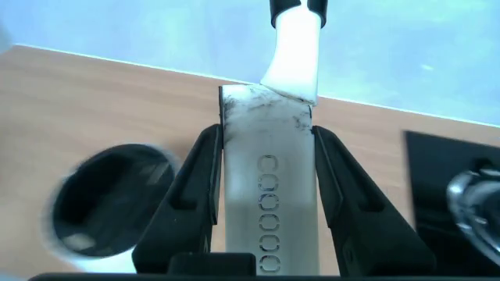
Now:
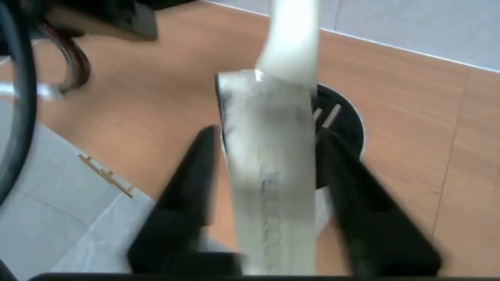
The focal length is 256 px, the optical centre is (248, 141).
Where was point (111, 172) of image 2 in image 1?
out of view
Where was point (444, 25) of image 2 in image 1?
hidden
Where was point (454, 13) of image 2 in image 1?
hidden
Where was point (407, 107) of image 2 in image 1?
hidden
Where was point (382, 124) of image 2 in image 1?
hidden
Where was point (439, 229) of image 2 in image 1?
hidden
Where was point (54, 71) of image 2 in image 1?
out of view
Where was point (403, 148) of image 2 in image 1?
hidden
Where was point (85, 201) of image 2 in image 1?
out of view
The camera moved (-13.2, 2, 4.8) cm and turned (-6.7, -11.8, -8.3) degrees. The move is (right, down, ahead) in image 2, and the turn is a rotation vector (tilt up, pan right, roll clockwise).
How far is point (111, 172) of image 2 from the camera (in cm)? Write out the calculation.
In image 1: out of view, so can't triangulate
Estimated depth ≈ 49.7 cm
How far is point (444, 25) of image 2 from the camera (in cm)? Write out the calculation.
In image 1: hidden, so can't triangulate
Estimated depth ≈ 50.1 cm
